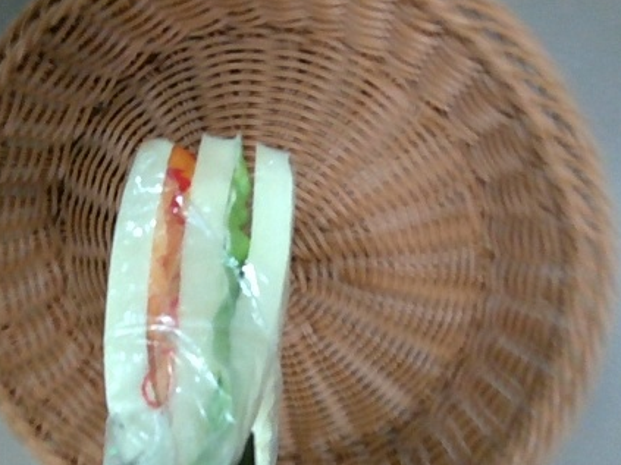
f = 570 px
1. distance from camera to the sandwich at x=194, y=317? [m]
0.135
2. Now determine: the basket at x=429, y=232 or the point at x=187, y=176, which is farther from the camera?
basket at x=429, y=232
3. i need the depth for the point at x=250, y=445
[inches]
5.1
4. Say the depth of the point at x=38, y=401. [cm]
27.2
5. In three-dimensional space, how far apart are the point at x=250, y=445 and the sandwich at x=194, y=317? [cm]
3.2
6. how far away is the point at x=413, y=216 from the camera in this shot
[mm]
274
